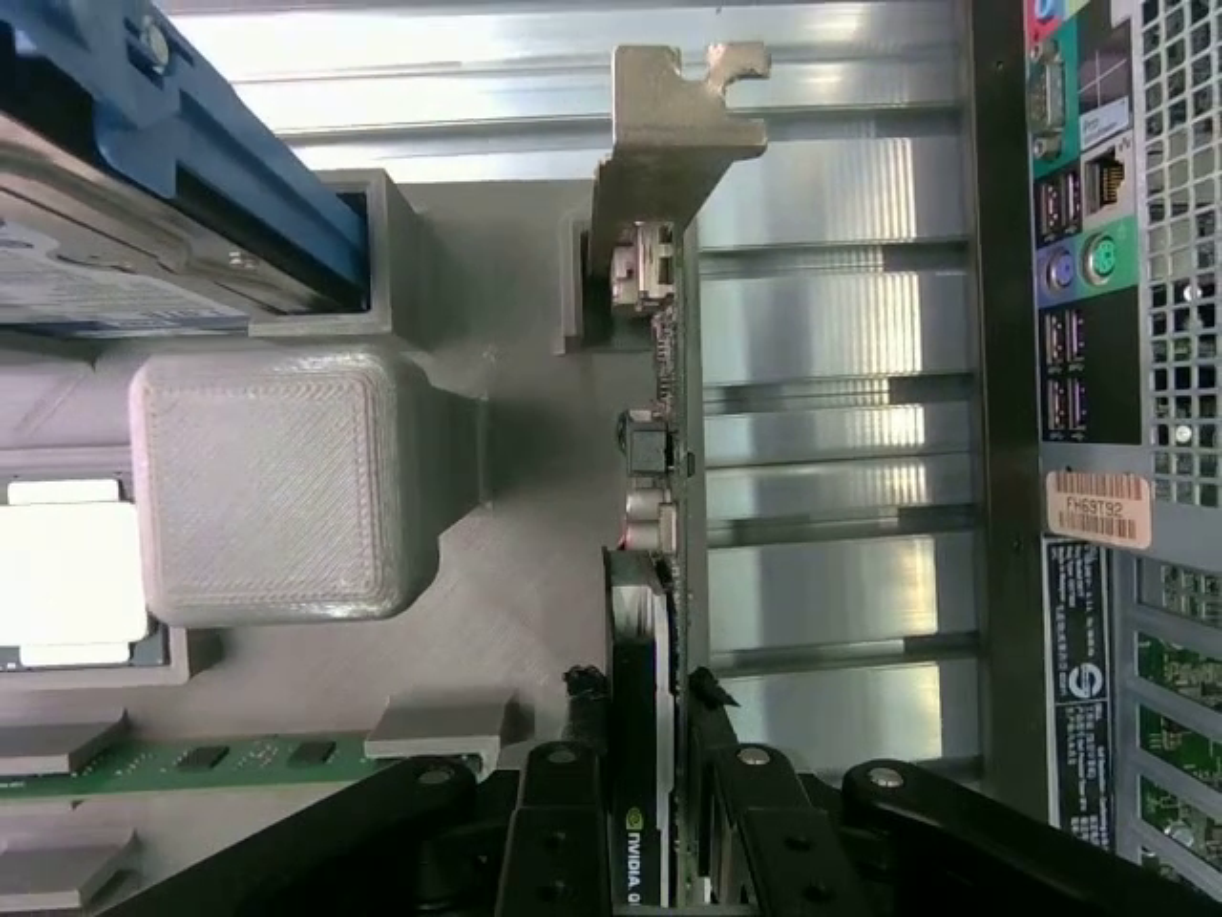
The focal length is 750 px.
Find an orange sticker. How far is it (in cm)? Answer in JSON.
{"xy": [1096, 507], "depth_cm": 18.9}
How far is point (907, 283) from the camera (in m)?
0.223
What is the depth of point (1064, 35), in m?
0.189
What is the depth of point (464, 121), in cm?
21.7
